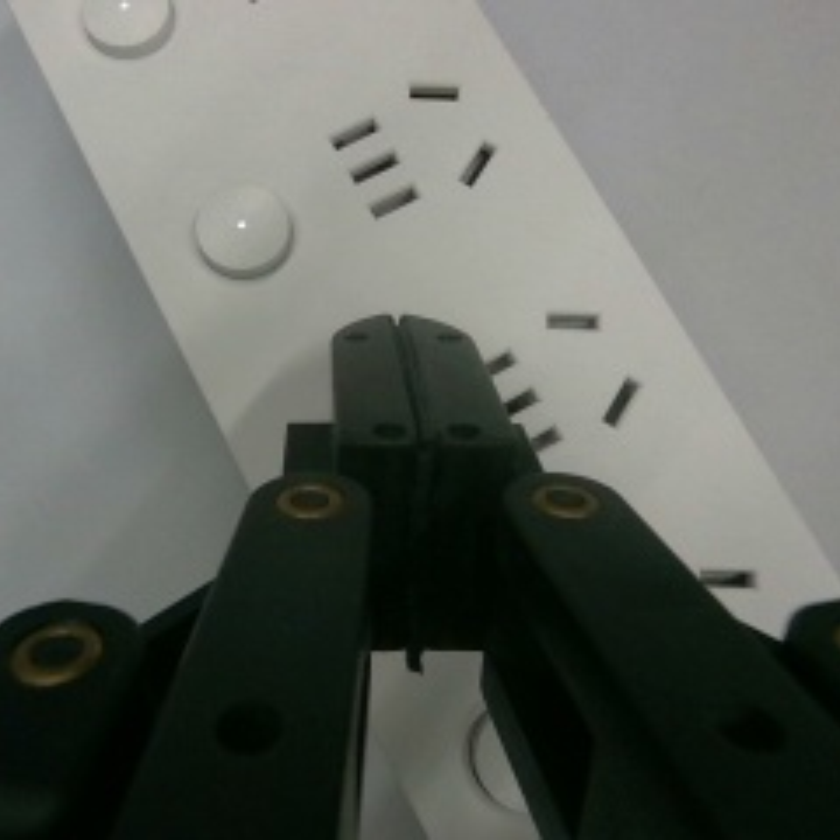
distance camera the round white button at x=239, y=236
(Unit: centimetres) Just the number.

11.2

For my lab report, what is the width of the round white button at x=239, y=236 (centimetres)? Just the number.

1.5

